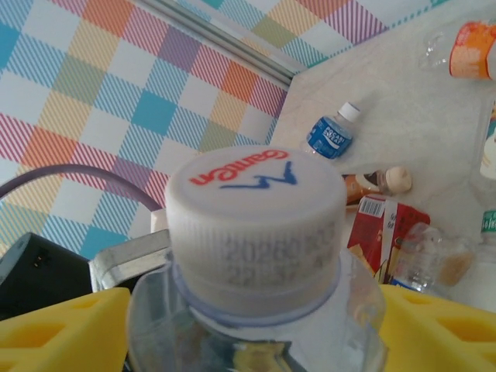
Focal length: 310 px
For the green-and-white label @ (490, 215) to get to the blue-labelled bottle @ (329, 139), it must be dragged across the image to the left.
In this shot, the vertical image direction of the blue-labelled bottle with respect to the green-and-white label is up.
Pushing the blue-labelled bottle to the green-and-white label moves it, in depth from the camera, closer
